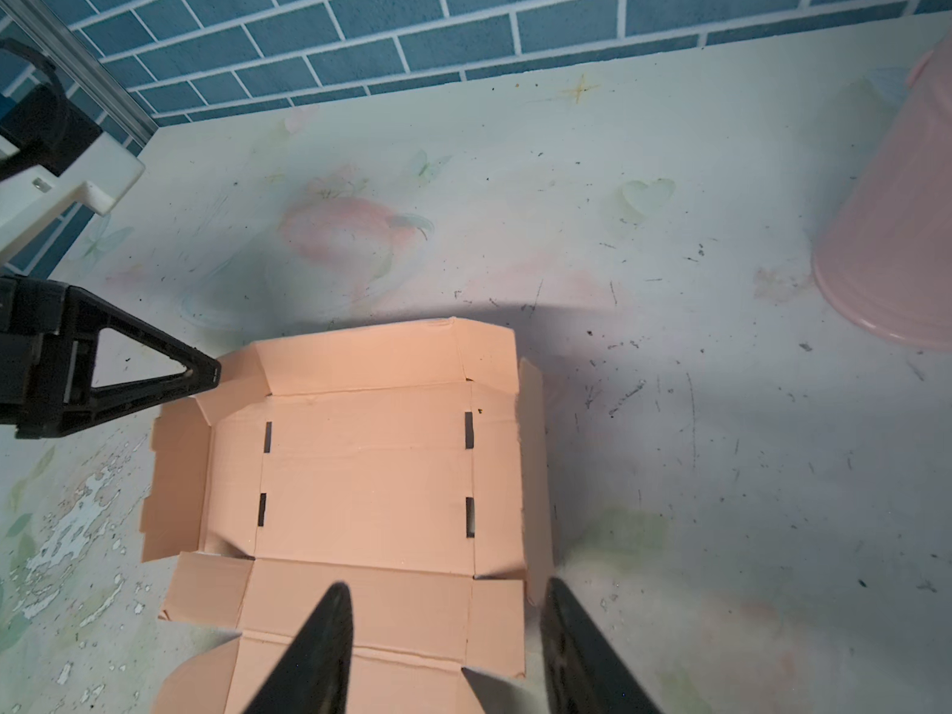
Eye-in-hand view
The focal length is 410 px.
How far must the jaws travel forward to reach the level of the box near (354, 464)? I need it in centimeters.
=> ~14.8 centimeters
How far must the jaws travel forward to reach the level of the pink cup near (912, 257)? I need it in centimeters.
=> ~11.3 centimeters
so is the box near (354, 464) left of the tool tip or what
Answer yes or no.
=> yes
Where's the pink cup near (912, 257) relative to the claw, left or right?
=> right
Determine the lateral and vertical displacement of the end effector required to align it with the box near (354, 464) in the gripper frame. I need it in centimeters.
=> 5.2 centimeters left; 8.4 centimeters down
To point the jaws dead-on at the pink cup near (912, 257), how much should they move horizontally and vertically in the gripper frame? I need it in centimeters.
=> 20.4 centimeters right; 4.8 centimeters up
